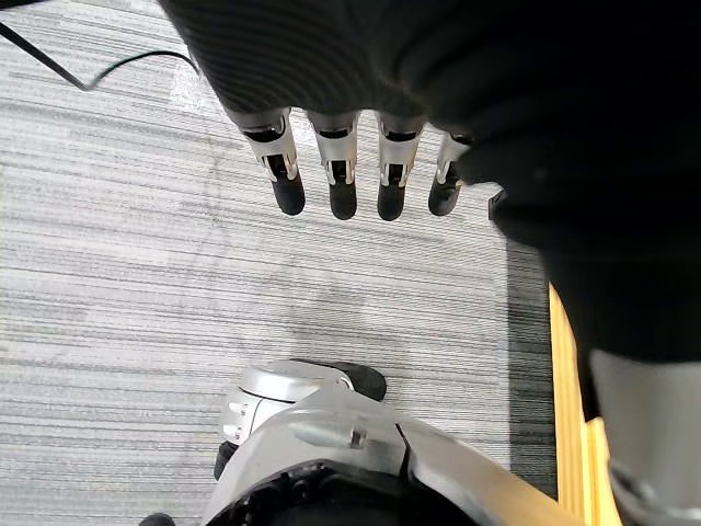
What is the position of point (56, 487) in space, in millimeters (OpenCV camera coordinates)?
(-427, 297, 458)

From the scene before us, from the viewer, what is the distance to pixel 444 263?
0.673m

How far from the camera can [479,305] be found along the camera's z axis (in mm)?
670

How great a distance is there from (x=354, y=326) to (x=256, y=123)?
0.520 m

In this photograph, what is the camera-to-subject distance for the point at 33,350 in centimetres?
48.7

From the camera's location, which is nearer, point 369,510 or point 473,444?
point 369,510

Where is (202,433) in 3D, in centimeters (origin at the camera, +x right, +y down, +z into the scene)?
(-24.5, 24.4, 51.2)

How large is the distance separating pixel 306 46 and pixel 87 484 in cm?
64.8

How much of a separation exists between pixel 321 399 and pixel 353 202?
0.129 meters

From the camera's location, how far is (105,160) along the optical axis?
0.570m

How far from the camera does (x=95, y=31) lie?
2.005 ft

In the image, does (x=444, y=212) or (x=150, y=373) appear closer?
(x=444, y=212)

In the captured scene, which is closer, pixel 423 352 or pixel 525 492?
pixel 525 492

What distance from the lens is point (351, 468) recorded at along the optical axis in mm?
116

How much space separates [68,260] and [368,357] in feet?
1.673

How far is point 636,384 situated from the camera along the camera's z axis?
0.058 metres

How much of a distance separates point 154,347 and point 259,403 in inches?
13.58

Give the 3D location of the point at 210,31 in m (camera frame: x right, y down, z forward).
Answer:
(-0.030, -0.048, 0.065)

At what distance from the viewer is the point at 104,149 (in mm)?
573

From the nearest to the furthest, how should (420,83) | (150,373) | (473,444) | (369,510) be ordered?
(420,83) → (369,510) → (150,373) → (473,444)

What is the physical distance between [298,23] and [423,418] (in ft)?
2.045

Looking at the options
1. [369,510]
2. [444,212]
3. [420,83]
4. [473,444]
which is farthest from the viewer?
[473,444]

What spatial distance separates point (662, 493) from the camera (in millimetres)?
61
